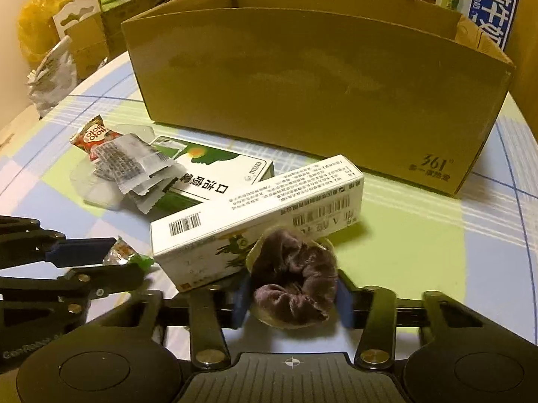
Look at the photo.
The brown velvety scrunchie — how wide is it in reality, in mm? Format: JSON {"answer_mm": 41}
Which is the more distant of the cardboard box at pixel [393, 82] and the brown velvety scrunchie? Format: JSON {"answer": "cardboard box"}
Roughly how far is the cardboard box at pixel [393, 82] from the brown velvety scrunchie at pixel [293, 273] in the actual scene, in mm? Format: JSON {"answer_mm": 138}
